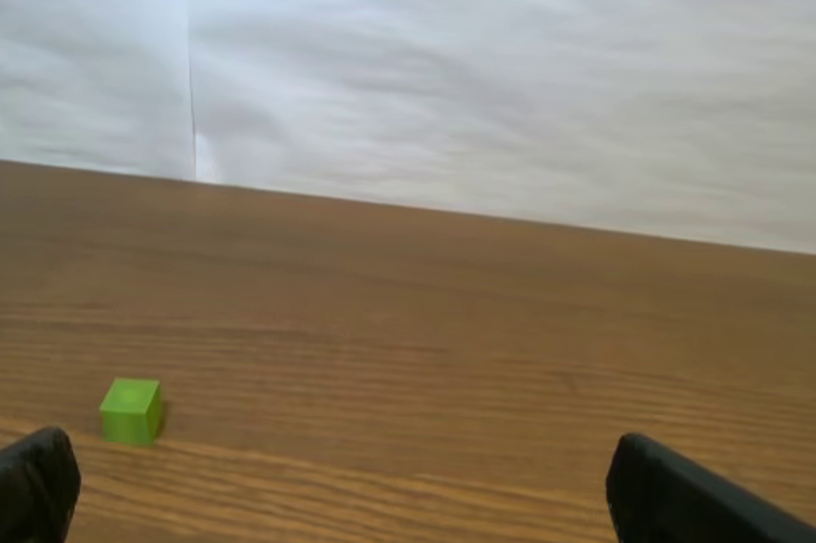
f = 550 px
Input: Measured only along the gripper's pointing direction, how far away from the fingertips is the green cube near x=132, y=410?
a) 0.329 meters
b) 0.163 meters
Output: b
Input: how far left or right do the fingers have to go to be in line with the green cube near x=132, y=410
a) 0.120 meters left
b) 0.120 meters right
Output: a
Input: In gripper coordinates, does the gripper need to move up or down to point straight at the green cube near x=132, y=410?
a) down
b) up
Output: a
